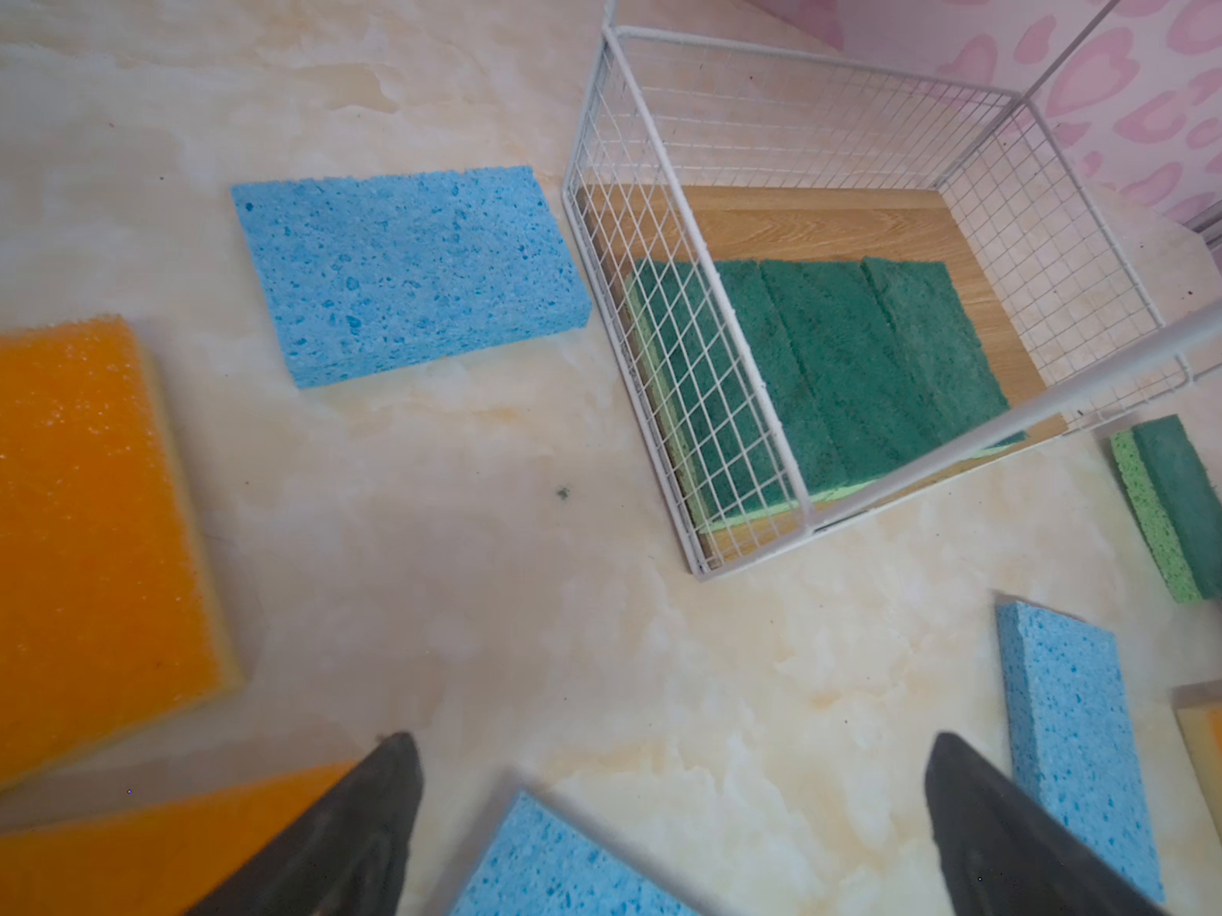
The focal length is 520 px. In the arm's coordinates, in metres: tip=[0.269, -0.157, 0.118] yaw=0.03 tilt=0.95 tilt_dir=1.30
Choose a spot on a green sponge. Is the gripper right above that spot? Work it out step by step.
Green sponge: at (1177, 499)
Going straight down, the gripper lands at: (544, 744)
Gap right in the image ≈ 0.415 m
Gap up in the image ≈ 0.133 m
Image right, in the arm's axes = (cos(yaw), sin(yaw)) = (cos(0.03), sin(0.03)) = (1.000, 0.030)
Image up, in the arm's axes = (-sin(yaw), cos(yaw)) = (-0.030, 1.000)
Move = gap right × image right + gap up × image up = 0.415 × (1.000, 0.030) + 0.133 × (-0.030, 1.000) = (0.411, 0.145) m
Goal = tip + move = (0.269, -0.157) + (0.411, 0.145) = (0.680, -0.012) m
Distance to move = √(0.411² + 0.145²) = 0.436 m
Lined up (within 0.02 m)? 0.436 ≥ 0.02, so no
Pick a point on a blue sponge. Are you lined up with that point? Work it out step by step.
Blue sponge: at (564, 879)
Going straight down, the gripper lands at: (544, 744)
Gap right in the image ≈ 0.007 m
Gap up in the image ≈ -0.035 m
Image right, in the arm's axes = (cos(yaw), sin(yaw)) = (cos(0.03), sin(0.03)) = (1.000, 0.030)
Image up, in the arm's axes = (-sin(yaw), cos(yaw)) = (-0.030, 1.000)
Move = gap right × image right + gap up × image up = 0.007 × (1.000, 0.030) + (-0.035) × (-0.030, 1.000) = (0.008, -0.035) m
Goal = tip + move = (0.269, -0.157) + (0.008, -0.035) = (0.277, -0.192) m
Distance to move = √(0.008² + (-0.035)²) = 0.036 m
Lined up (within 0.02 m)? 0.036 ≥ 0.02, so no
